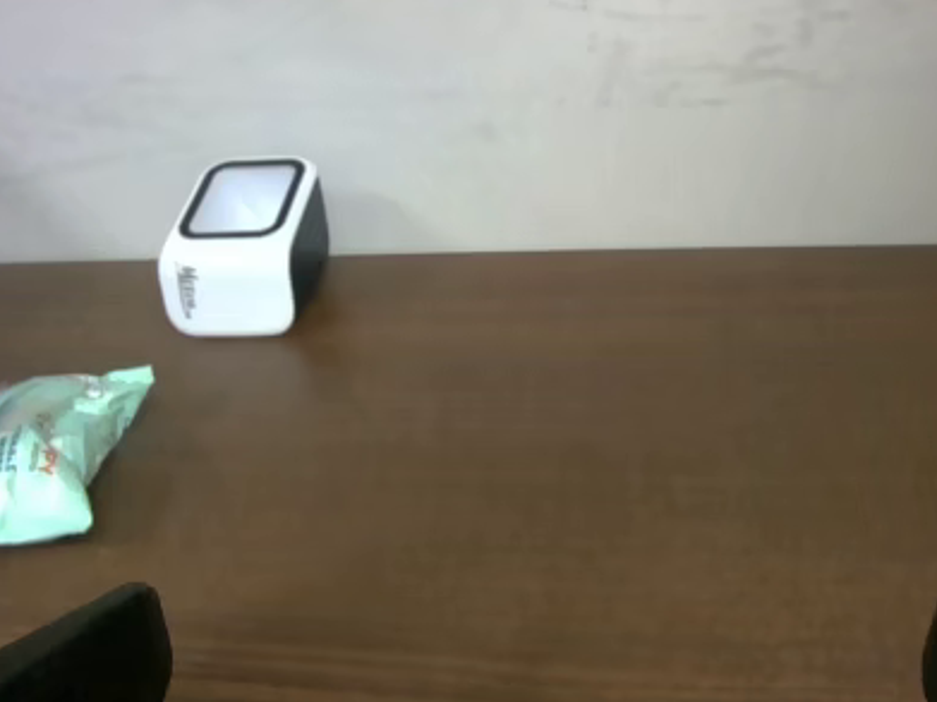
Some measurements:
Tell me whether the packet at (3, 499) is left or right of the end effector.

I'm going with left.

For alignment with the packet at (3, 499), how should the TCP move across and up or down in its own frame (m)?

Move 0.241 metres left and 0.134 metres down.

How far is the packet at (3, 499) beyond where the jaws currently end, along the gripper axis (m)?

Looks like 0.210 metres.

